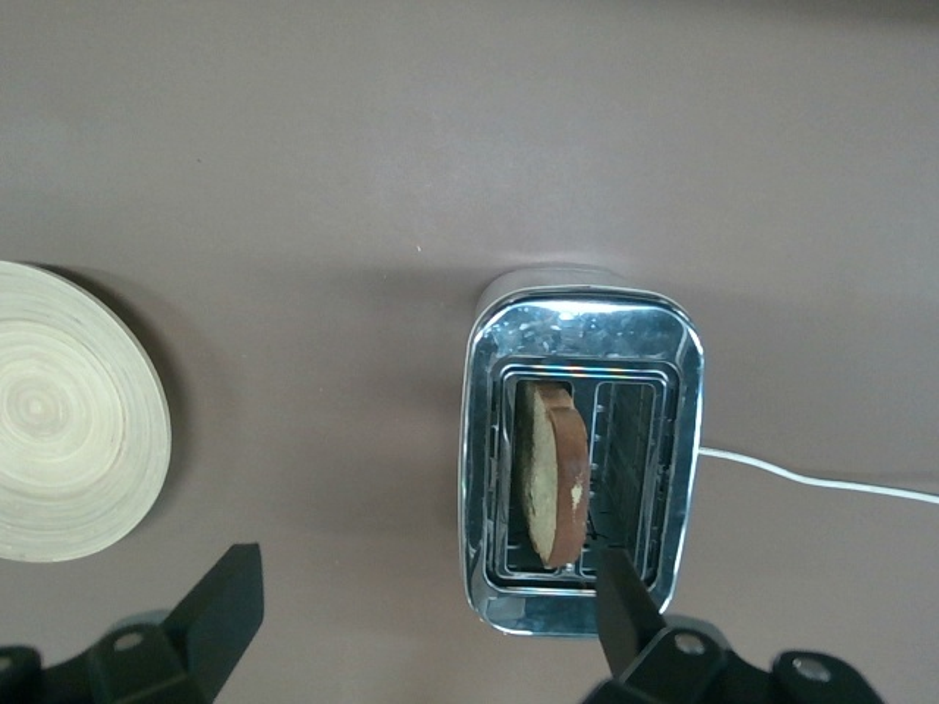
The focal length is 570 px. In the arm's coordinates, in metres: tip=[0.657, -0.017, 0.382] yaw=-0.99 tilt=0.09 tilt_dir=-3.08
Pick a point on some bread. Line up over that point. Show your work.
Bread: at (552, 455)
Spot straight below the gripper: (468, 383)
Offset right in the picture ≈ 0.050 m
Offset up in the picture ≈ -0.033 m
Picture right, in the arm's axes = (cos(yaw), sin(yaw)) = (cos(-0.99), sin(-0.99)) = (0.549, -0.836)
Picture up, in the arm's axes = (-sin(yaw), cos(yaw)) = (0.836, 0.549)
Move = offset right × picture right + offset up × picture up = 0.050 × (0.549, -0.836) + (-0.033) × (0.836, 0.549) = (0.000, -0.060) m
Target = tip + move = (0.657, -0.017) + (0.000, -0.060) = (0.657, -0.077) m
Length of the move = √(0.000² + (-0.060)²) = 0.060 m
Lined up already (within 0.02 m)? 0.060 ≥ 0.02, so no
